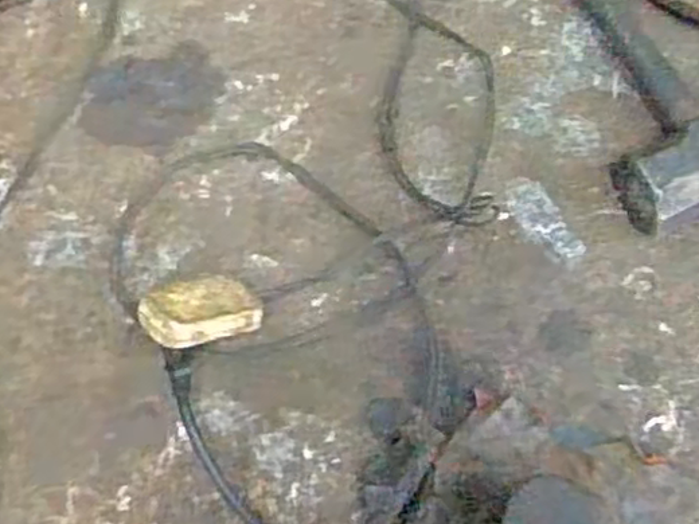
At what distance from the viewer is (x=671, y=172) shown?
2.248 feet

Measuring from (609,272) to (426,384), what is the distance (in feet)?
0.625

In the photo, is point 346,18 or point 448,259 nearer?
point 448,259

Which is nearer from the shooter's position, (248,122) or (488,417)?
(488,417)

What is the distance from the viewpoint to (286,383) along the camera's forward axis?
2.385ft

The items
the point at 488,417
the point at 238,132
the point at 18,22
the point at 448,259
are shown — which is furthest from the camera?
the point at 18,22

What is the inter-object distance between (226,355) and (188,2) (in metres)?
0.395

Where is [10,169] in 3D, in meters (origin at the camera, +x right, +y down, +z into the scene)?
(-0.312, -0.088, 0.861)

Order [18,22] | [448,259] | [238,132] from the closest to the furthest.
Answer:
[448,259], [238,132], [18,22]

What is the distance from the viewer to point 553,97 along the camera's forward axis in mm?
821

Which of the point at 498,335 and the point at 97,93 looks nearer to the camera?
the point at 498,335

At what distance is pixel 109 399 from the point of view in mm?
748

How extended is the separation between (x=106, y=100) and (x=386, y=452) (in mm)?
440

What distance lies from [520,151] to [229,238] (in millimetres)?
277

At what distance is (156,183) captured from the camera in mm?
824

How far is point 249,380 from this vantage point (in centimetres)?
73.0

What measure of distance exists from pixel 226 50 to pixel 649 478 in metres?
0.569

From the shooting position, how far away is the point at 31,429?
741mm

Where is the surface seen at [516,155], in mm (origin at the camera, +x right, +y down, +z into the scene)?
(156, -99, 788)

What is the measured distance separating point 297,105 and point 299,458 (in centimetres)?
33.9

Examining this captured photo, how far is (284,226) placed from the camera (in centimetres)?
80.1

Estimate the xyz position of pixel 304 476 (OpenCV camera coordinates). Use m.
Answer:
(-0.032, 0.168, 0.703)

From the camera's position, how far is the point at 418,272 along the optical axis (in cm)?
76.8
